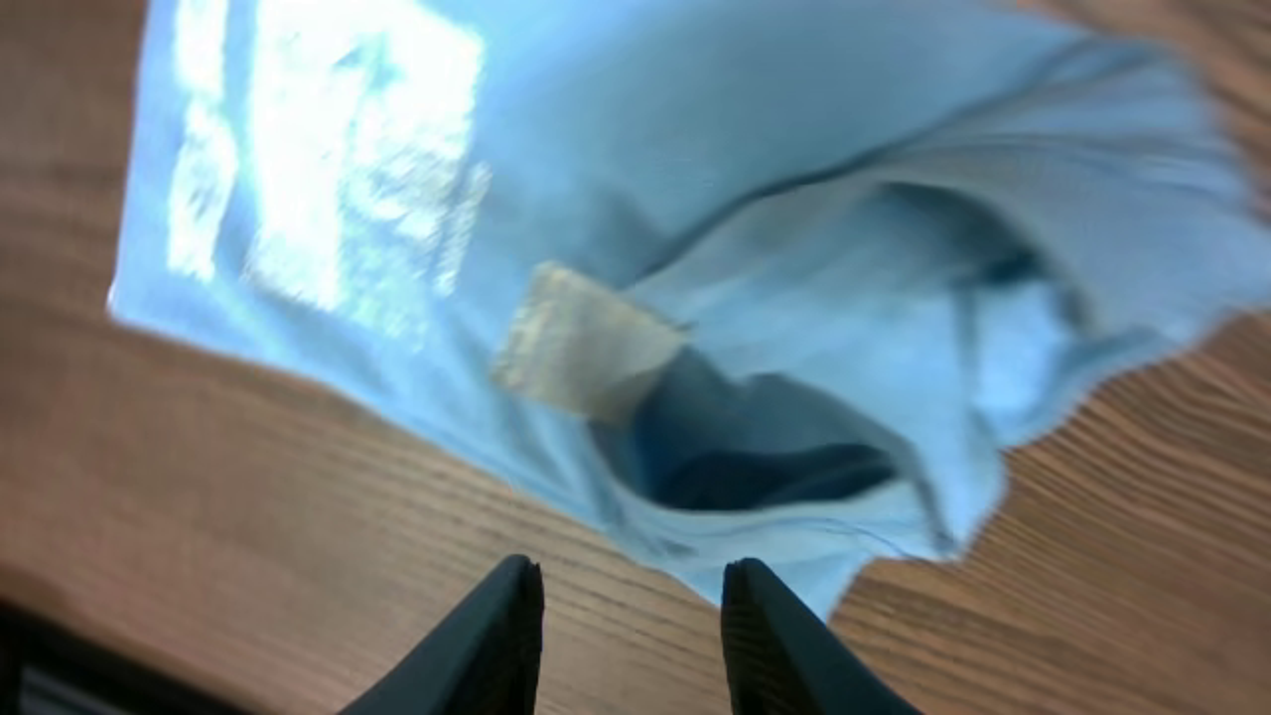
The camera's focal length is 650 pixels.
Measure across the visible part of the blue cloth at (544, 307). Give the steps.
Real size ~ 33.9 cm
Opposite edges: (110, 307), (1244, 307)
Apparent size = 1244 - 110 = 1134 px
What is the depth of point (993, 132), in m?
0.160
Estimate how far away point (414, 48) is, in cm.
17.2
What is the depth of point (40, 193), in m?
0.207
